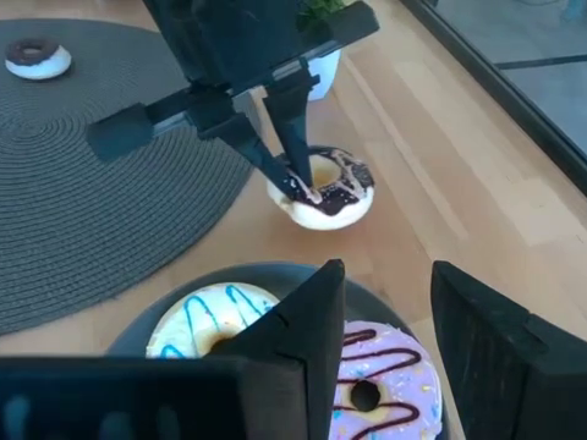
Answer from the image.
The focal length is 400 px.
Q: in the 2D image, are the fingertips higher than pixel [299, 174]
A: no
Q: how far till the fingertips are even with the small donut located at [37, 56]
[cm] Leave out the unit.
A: 30.3
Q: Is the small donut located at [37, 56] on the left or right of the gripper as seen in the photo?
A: left
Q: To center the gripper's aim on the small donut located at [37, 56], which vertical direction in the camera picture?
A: up
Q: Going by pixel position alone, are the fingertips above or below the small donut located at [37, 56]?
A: below
